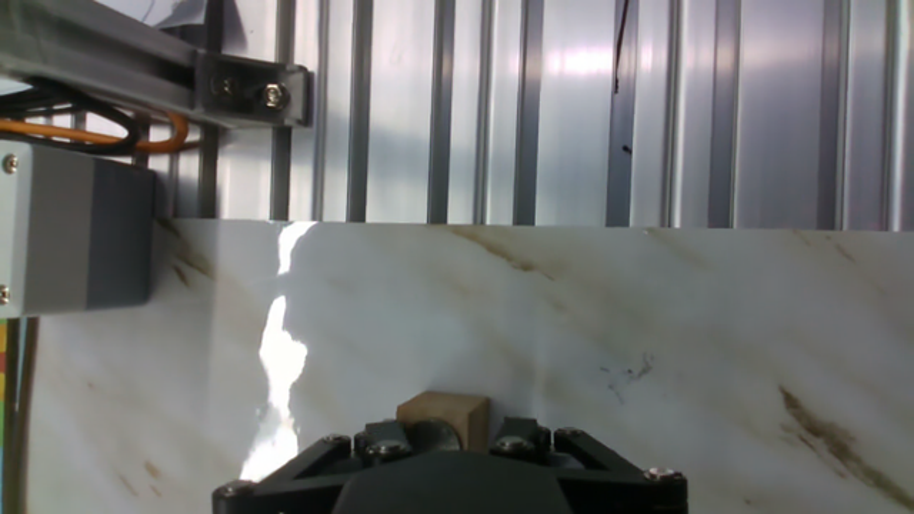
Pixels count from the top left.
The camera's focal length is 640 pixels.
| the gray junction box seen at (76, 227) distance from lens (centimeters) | 28 |
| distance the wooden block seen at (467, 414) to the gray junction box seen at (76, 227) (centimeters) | 19 |
